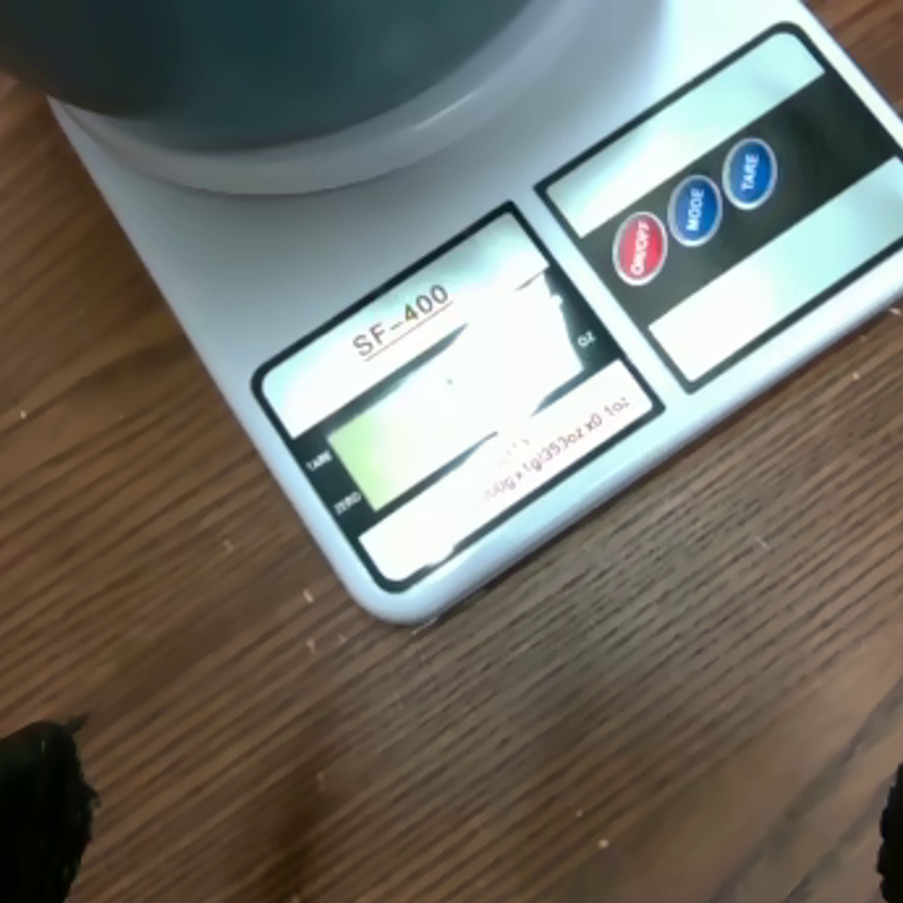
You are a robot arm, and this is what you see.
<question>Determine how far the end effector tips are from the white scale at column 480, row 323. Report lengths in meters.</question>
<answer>Distance is 0.105 m.</answer>
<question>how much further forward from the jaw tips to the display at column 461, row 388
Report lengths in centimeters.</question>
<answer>Roughly 9.5 cm.</answer>
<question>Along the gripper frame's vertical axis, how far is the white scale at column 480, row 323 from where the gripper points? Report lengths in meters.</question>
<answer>The gripper should go 0.022 m up.</answer>
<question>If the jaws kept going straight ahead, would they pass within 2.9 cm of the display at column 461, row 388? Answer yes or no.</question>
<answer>yes</answer>
